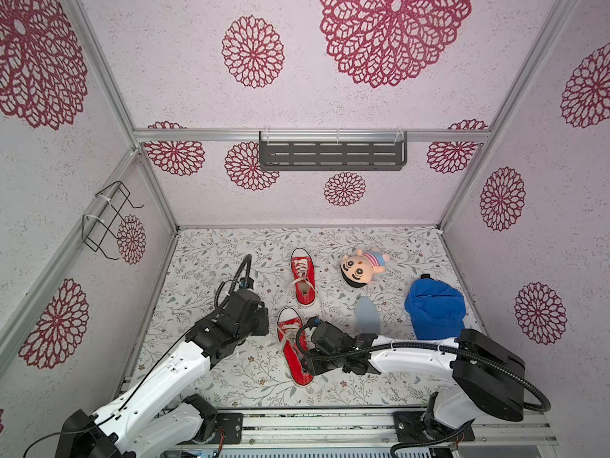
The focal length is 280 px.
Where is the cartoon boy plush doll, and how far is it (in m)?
(358, 269), 0.992 m
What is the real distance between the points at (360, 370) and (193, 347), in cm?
35.0
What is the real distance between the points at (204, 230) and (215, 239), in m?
0.08
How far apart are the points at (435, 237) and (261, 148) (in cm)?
81.2
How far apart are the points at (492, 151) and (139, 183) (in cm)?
124.6
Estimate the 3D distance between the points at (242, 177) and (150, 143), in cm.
33.0
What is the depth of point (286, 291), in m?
1.03
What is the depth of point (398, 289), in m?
1.04
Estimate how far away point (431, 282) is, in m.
1.02
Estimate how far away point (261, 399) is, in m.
0.81
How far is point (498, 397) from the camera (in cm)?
43.3
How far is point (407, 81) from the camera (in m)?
0.84
